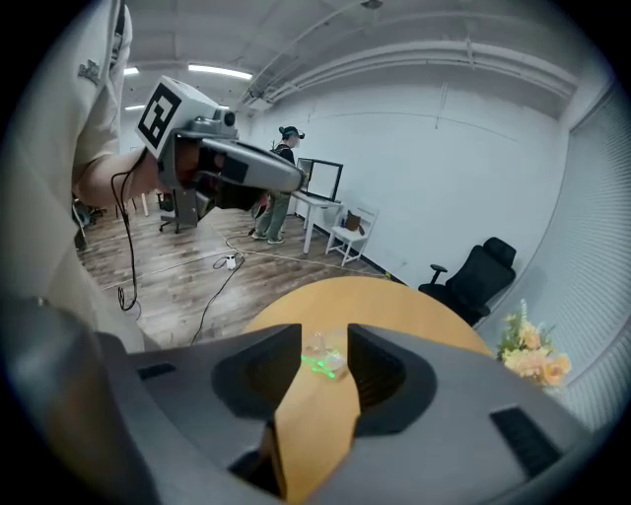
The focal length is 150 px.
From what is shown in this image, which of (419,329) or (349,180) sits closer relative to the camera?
(419,329)

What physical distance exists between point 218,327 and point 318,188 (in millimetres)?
1858

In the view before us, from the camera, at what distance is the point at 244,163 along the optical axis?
0.121 metres

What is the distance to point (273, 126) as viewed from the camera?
376.0cm

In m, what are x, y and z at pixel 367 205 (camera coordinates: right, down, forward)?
(0.739, -0.669, 2.129)

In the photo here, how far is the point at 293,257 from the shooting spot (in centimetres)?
204.2

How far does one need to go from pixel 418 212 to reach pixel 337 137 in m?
1.854

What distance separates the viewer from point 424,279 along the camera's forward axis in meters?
1.670

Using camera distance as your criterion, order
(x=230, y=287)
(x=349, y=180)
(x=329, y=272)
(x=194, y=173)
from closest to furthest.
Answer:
(x=194, y=173), (x=230, y=287), (x=329, y=272), (x=349, y=180)

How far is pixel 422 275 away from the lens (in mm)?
1685

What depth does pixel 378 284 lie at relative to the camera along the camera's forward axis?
0.664 meters

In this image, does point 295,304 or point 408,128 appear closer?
point 295,304

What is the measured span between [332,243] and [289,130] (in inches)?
71.71

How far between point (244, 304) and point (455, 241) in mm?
2307

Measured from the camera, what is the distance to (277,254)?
202.5 cm

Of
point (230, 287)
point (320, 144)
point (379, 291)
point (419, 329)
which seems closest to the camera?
point (419, 329)

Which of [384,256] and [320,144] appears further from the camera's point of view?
[320,144]

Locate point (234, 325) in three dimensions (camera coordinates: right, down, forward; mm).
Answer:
(-690, 625, 1053)

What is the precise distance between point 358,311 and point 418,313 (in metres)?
0.289

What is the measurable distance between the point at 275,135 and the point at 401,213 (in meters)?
4.309

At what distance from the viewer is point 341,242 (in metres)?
2.682

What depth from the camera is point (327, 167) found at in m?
1.710

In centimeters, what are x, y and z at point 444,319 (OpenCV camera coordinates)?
(57.4, 31.5, 52.1)
